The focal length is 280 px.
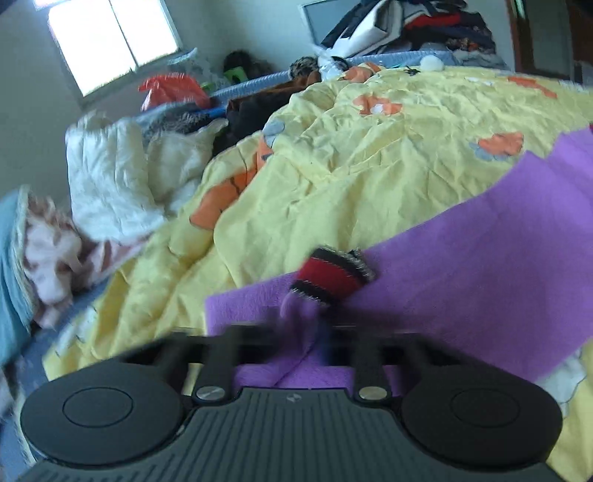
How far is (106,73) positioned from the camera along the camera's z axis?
1.302m

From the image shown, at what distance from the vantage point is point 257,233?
230mm

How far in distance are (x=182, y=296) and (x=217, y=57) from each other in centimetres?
273.7

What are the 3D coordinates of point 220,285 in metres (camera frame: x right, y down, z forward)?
(-0.055, 0.028, 0.205)

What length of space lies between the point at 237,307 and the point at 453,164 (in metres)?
0.224

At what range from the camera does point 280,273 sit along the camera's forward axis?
19.5cm

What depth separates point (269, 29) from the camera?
199.9 cm

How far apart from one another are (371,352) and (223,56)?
2.914 metres

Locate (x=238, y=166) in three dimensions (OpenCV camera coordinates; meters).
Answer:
(-0.068, -0.103, 0.335)

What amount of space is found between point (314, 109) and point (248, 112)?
0.577ft

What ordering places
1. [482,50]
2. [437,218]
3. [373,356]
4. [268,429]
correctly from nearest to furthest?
1. [268,429]
2. [373,356]
3. [437,218]
4. [482,50]

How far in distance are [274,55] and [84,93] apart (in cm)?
176.5

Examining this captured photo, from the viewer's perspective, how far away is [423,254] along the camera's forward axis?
0.165 metres

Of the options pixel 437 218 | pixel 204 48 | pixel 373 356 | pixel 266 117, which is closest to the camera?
pixel 373 356

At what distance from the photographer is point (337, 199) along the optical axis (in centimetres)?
22.5

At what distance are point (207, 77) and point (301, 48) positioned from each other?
930mm

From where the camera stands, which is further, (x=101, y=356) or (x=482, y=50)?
(x=482, y=50)

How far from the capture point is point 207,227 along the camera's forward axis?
267mm

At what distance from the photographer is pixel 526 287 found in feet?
0.392

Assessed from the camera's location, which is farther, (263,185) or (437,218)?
(263,185)

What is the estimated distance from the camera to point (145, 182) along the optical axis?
0.369 meters

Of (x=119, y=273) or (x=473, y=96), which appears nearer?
(x=119, y=273)

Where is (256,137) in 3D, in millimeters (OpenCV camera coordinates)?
(-50, -152, 358)
